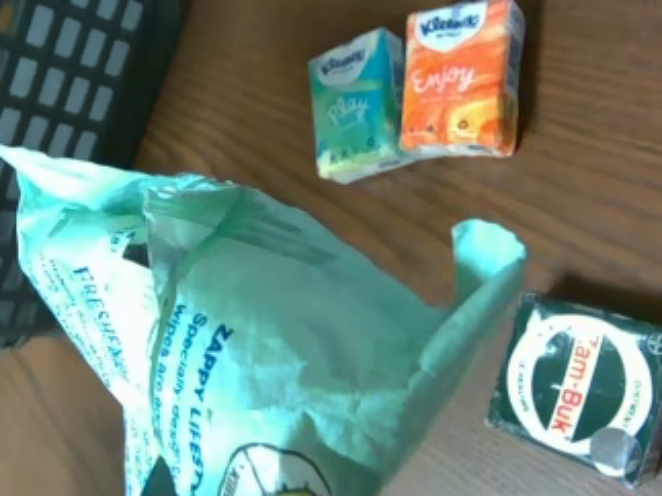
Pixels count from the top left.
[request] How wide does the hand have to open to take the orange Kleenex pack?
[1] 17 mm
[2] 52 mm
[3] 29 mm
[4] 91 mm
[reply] [2]
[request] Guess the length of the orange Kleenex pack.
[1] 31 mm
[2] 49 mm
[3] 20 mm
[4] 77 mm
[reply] [4]
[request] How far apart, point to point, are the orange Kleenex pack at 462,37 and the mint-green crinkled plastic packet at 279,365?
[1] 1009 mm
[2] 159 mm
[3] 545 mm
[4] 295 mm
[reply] [4]
